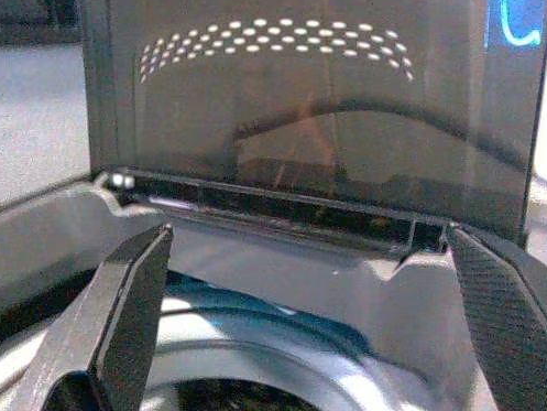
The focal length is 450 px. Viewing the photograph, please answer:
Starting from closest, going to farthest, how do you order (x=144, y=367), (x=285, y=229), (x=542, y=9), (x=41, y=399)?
(x=41, y=399) < (x=144, y=367) < (x=542, y=9) < (x=285, y=229)

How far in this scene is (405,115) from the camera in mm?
335

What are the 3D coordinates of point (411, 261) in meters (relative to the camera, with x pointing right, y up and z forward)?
(0.090, -0.036, 0.297)

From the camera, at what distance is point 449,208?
13.16 inches

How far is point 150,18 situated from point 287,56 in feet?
0.528

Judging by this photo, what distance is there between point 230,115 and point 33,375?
0.371 metres

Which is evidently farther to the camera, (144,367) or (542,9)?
(542,9)

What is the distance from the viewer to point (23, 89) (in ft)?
1.852

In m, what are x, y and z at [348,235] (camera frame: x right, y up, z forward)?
(0.056, -0.022, 0.341)

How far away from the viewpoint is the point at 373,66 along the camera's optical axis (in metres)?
0.339

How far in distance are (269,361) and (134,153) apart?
267mm

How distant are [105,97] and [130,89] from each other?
3.6 centimetres

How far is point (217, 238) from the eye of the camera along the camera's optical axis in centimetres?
38.9

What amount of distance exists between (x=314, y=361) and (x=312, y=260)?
0.421ft

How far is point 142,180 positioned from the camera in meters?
0.466

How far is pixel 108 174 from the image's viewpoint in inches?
19.08

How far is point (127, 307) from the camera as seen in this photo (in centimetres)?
8.1

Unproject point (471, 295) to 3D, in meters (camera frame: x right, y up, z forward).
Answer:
(0.044, -0.020, 0.102)

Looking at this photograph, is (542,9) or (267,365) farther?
(267,365)

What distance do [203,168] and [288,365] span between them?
21.4cm

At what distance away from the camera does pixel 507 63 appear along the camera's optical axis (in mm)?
289

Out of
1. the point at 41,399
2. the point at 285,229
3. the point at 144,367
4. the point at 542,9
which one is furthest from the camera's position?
the point at 285,229
